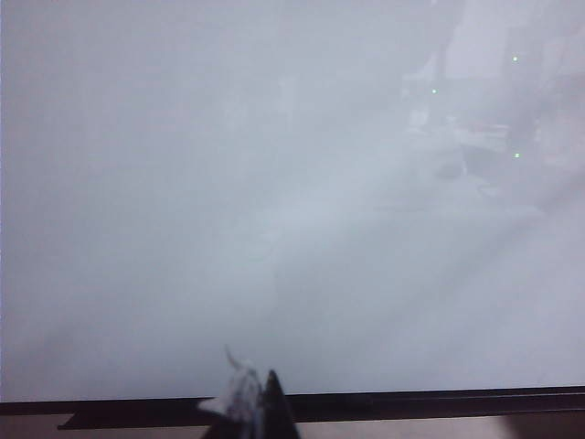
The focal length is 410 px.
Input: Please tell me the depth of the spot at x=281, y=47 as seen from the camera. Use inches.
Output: about 14.9 in
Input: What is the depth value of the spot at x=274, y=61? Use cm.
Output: about 38.1 cm
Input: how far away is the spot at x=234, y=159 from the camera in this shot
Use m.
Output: about 0.402 m
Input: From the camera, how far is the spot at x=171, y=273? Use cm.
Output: about 42.7 cm
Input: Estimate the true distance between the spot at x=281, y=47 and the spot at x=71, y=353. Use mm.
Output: about 376 mm
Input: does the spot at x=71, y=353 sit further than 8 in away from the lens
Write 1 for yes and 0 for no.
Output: 1
